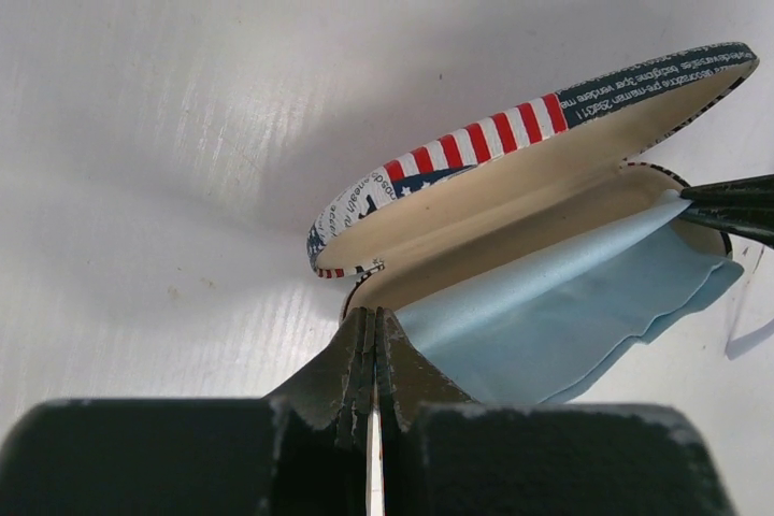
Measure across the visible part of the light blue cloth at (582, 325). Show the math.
Physical size ~ 4.8 cm
Edges: (550, 247), (602, 372)
Size in the image = sqrt((602 - 550)**2 + (372 - 247)**2) = 135 px
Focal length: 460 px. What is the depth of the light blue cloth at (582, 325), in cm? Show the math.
Depth = focal length * physical size / size in the image = 460 * 4.8 / 135 = 16.4 cm
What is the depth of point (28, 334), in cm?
13.3
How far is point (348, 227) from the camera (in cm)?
11.2
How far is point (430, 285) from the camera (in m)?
0.169
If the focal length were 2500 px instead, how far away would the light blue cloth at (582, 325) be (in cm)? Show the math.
Depth = focal length * physical size / size in the image = 2500 * 4.8 / 135 = 88.9 cm
